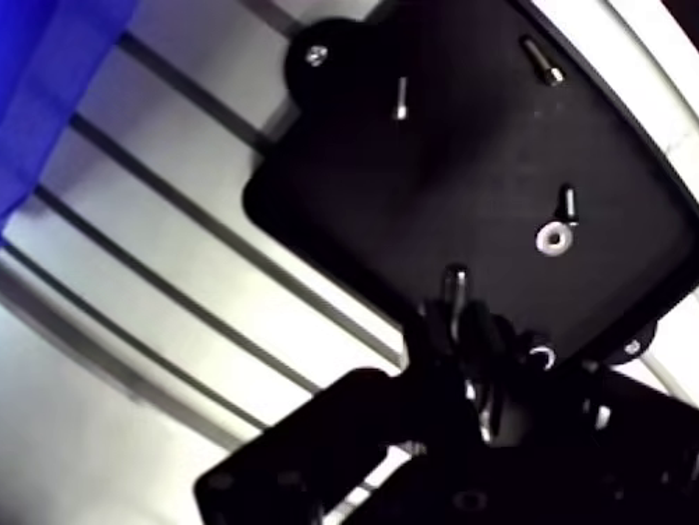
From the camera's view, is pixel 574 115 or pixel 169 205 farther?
pixel 169 205

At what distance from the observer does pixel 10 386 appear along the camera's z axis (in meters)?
0.317

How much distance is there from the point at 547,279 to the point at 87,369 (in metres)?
0.270

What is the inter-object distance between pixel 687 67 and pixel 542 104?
7.8cm

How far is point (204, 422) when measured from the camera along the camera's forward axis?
32.8 centimetres

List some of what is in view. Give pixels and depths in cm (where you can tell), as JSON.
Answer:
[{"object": "tray", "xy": [466, 152], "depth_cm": 22.7}, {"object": "short bolt", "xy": [458, 289]}, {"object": "small screw", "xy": [401, 94], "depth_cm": 21.1}, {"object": "bright washer", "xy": [553, 240], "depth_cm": 24.6}]

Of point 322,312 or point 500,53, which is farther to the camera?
point 322,312

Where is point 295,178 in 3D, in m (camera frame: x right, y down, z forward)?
(-0.024, -0.038, 0.238)

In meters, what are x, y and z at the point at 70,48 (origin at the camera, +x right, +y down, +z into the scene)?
(-0.105, -0.081, 0.170)

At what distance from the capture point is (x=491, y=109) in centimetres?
21.7

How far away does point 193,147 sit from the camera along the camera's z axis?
239 millimetres

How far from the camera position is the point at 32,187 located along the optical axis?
0.816 feet

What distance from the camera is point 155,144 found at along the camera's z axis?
0.782ft

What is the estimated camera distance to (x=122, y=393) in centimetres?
30.5

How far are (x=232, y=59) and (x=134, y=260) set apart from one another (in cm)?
12.3

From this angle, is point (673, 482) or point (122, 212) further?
point (122, 212)

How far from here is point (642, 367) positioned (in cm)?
28.4

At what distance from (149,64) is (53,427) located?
26.8 centimetres
